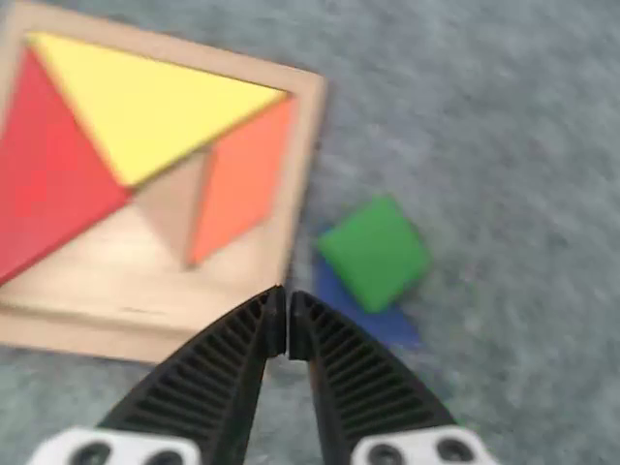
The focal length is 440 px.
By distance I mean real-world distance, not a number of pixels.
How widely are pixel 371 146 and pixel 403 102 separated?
0.025 meters

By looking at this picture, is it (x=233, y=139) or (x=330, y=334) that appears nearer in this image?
(x=330, y=334)

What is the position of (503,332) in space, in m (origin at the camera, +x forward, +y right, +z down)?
(0.190, 0.085, 0.046)

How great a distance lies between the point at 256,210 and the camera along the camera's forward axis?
6.91 inches

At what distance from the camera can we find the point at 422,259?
0.177 meters

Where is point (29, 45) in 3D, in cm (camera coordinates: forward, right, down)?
(17.0, -10.6, -7.0)

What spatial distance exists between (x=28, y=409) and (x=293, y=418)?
0.102 metres

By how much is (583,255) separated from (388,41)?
0.128 meters

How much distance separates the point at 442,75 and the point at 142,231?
143mm

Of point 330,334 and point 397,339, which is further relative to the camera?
point 397,339

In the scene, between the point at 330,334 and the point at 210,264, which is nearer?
the point at 330,334

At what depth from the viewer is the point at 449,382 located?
186 millimetres

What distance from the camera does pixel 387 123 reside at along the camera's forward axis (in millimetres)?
191

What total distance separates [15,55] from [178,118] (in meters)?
0.066

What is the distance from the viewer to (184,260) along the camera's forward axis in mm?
176

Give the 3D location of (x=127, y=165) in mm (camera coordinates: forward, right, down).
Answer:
(170, -68, -24)

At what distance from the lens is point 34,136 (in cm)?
16.7

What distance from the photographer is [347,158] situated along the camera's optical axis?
188mm

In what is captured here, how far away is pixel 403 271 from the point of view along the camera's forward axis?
17.5 cm

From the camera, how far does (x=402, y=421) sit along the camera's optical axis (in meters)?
0.082

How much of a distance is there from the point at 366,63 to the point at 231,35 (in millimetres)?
59
